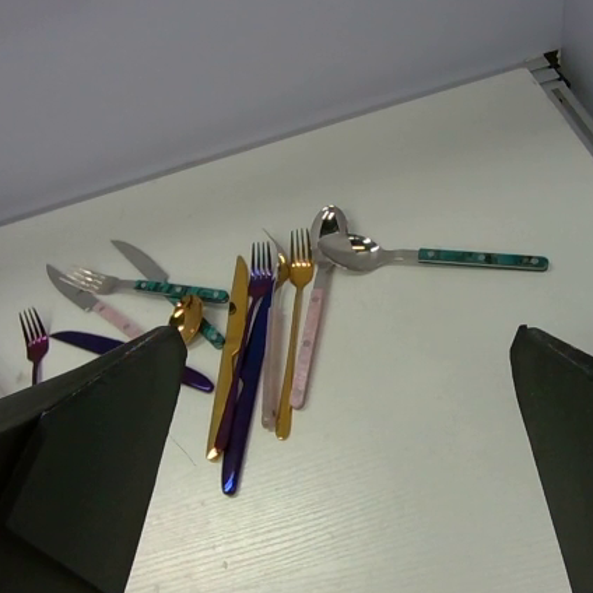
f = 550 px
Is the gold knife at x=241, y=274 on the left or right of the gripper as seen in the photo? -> Left for the gold knife at x=241, y=274.
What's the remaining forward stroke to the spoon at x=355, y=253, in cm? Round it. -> 27 cm or so.
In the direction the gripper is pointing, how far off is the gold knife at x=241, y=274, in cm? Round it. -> 27 cm from the fingertips.
